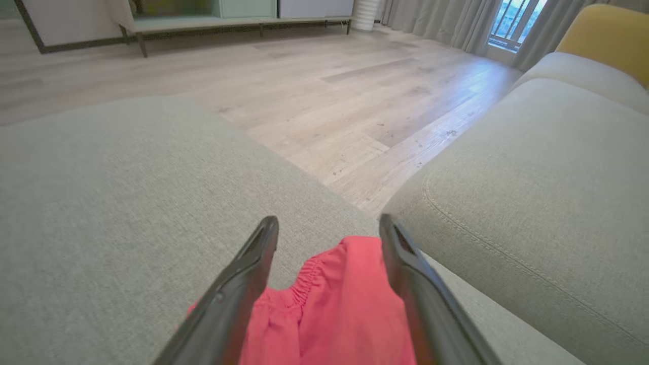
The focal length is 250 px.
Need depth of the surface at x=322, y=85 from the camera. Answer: 147 centimetres.
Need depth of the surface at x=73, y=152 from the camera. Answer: 27 centimetres.
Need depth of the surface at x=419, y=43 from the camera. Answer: 270 centimetres.
